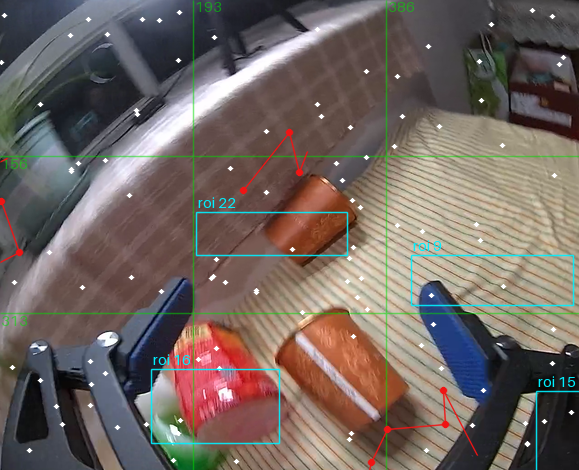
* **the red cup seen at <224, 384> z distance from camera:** 182 mm.
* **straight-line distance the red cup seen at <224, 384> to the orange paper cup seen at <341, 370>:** 84 mm.
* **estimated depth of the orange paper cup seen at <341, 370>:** 170 mm.
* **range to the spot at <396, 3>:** 306 mm.
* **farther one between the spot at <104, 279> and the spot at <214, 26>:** The spot at <214, 26>.
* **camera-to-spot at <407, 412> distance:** 175 mm.
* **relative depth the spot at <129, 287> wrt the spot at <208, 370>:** 40 mm.
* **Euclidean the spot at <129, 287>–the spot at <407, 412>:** 266 mm.
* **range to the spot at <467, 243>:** 238 mm.
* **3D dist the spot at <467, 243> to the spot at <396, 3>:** 382 mm.
